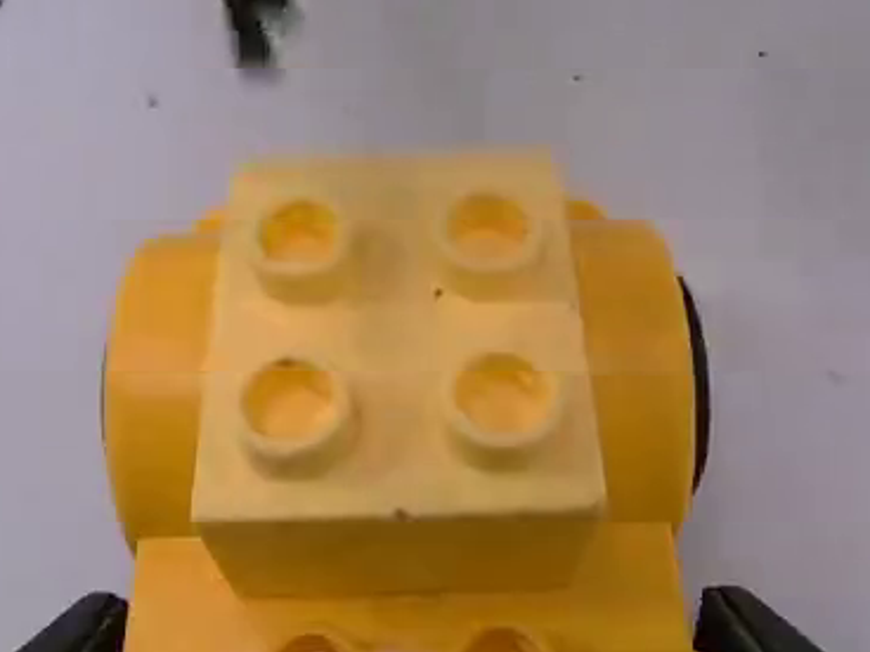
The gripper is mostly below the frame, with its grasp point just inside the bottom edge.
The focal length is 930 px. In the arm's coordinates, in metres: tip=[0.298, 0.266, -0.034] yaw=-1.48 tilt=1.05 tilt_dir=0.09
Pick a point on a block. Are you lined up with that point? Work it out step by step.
Block: at (400, 424)
Going straight down, the gripper lands at: (428, 645)
Gap right in the picture ≈ -0.001 m
Gap up in the picture ≈ 0.009 m
Picture right, in the arm's axes = (cos(yaw), sin(yaw)) = (cos(-1.48), sin(-1.48)) = (0.091, -0.996)
Picture up, in the arm's axes = (-sin(yaw), cos(yaw)) = (0.996, 0.091)
Move = gap right × picture right + gap up × picture up = -0.001 × (0.091, -0.996) + 0.009 × (0.996, 0.091) = (0.009, 0.002) m
Goal = tip + move = (0.298, 0.266) + (0.009, 0.002) = (0.307, 0.268) m
Distance to move = √(0.009² + 0.002²) = 0.009 m
Lined up (within 0.02 m)? 0.009 < 0.02, so yes
